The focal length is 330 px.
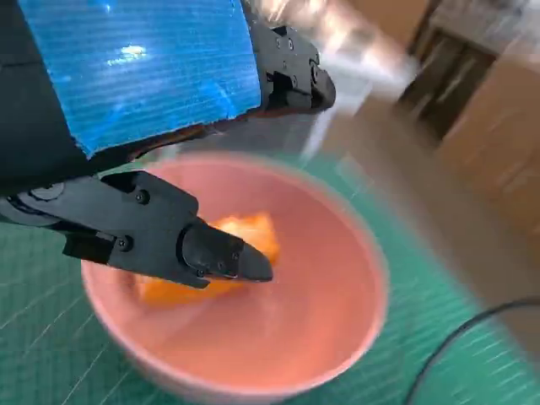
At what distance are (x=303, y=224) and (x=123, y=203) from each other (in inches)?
8.41

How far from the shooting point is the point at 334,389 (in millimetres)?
255

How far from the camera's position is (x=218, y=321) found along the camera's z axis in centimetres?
24.5

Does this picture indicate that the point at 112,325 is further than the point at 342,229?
No

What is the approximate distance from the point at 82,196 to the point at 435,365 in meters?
0.328

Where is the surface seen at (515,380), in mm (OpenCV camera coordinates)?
(229, 164, 305)

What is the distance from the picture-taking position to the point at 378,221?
44.7 centimetres

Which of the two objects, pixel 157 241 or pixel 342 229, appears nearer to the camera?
pixel 157 241

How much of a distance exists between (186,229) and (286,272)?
20.1cm

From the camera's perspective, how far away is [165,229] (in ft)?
0.289

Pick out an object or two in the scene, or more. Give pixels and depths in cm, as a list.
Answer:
- bread [169,291]: 21.7 cm

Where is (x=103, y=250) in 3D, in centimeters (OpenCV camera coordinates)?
(-3.9, 1.1, 7.8)

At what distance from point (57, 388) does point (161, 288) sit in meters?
0.090

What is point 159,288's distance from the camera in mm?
213

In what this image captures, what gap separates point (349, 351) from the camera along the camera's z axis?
18.1cm

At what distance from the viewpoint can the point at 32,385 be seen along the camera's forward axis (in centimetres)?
20.6

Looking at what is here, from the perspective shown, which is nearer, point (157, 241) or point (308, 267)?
point (157, 241)

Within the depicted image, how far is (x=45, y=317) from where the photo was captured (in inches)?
9.40
